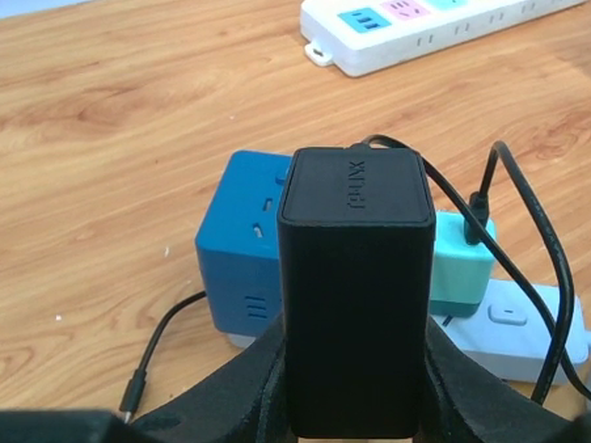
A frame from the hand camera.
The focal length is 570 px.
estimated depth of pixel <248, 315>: 24.4 cm.
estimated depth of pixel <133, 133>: 39.8 cm.
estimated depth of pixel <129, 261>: 32.3 cm.
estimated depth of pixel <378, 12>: 45.9 cm.
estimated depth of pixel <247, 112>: 41.6 cm.
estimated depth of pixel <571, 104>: 43.3 cm.
